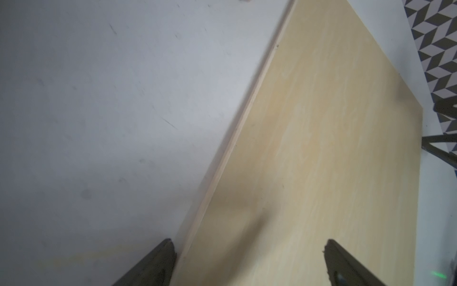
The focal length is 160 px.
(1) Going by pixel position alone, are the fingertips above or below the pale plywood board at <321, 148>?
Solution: below
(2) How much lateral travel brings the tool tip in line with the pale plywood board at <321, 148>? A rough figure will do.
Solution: right: 8 centimetres
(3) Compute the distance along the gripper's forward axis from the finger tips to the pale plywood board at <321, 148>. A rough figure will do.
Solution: 8 centimetres
